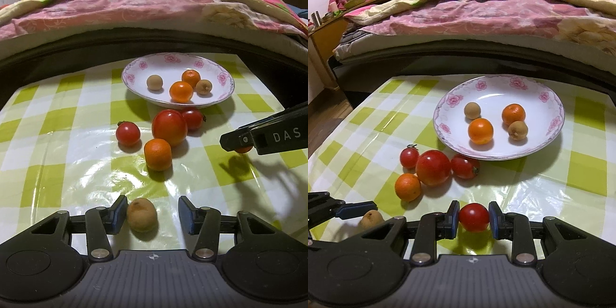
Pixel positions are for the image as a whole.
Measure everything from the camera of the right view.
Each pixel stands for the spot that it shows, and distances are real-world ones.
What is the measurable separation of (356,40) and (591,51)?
0.681 meters

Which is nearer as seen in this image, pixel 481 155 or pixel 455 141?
pixel 481 155

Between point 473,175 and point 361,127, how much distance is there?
276mm

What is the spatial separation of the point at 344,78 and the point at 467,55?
2.307 ft

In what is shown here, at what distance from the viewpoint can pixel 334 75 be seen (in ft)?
2.222

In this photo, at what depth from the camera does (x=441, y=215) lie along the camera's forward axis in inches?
3.99

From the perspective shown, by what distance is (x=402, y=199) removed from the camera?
19.7 cm

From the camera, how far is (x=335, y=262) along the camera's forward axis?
4.2 cm

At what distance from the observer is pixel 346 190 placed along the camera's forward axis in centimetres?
23.5

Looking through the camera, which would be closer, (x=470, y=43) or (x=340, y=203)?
(x=340, y=203)

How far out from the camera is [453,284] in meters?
0.042

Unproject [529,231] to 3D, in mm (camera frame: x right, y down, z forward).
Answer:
(31, 36, 73)

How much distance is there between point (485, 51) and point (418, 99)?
16.2 centimetres

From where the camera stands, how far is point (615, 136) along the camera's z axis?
190mm

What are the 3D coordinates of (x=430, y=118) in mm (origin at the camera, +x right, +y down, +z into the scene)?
(-53, -61, 295)

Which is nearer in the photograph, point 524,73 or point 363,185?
point 363,185

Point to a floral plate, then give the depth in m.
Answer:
(554, 123), 0.200 m

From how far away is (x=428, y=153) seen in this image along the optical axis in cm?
19.7
